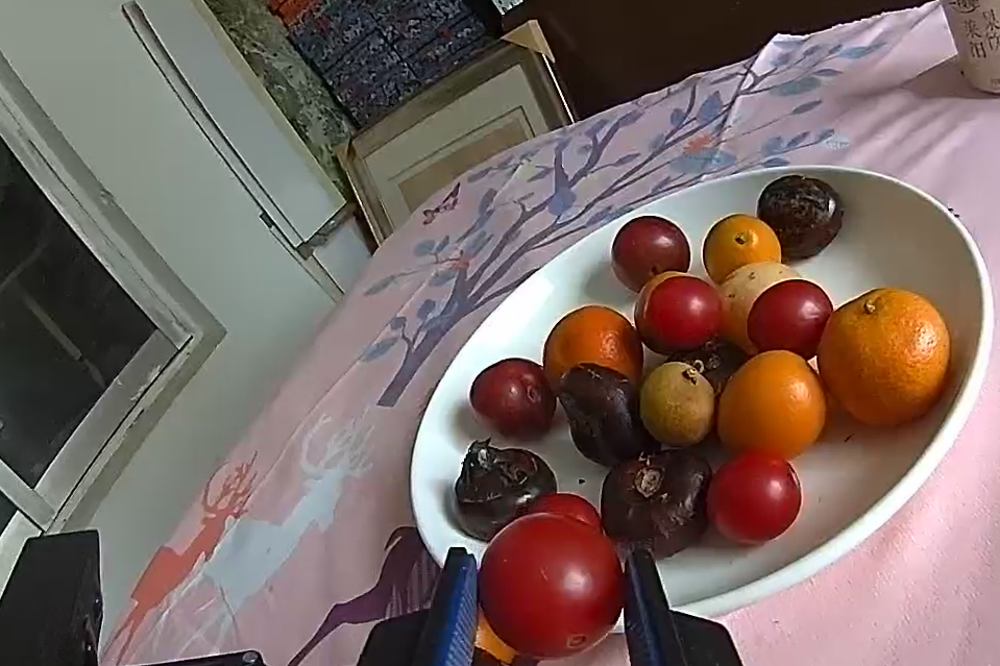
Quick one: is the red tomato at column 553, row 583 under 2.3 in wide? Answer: yes
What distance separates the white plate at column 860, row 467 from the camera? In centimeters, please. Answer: 19.4 cm
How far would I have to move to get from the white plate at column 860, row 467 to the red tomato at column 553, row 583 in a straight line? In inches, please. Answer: 5.1 in
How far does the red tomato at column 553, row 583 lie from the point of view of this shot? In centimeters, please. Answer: 11.3 cm
